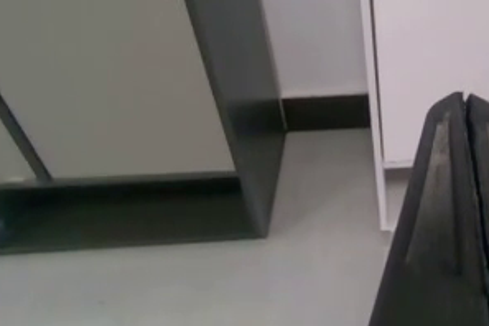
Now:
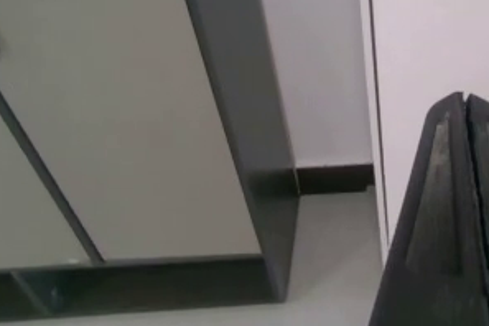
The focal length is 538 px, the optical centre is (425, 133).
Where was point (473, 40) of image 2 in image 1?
out of view
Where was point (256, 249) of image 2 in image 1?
[230, 168]
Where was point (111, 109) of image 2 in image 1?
out of view
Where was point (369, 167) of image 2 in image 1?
[363, 100]
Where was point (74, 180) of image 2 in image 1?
[9, 70]
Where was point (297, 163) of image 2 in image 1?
[282, 94]
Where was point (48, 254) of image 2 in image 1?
out of view
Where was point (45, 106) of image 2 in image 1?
out of view
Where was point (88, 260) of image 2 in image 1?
[34, 179]
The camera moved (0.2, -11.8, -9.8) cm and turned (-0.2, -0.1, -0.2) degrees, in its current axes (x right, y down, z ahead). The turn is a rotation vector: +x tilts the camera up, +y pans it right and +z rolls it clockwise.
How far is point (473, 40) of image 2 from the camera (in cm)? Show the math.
Match in image 1: out of view, so can't triangulate
Estimated depth ≈ 53.7 cm
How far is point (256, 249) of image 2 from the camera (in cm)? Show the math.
Match in image 1: (230, 168)
Lens distortion: small
Corrected for the turn = (230, 168) rotated by (0.2, 0.1, 0.2) degrees = (231, 165)
Shift in y = 165 − 249 = -84 px
Pixels from centre = 165 − 133 = 32 px
Depth = (focal length × move down − pixels from centre × move ahead) ÷ shift = (538 × (-11.8) − 32 × (-9.8)) ÷ (-84) = (-6348.4 − (-313.6)) ÷ (-84) = -6034.8 ÷ (-84) = 71.8 cm
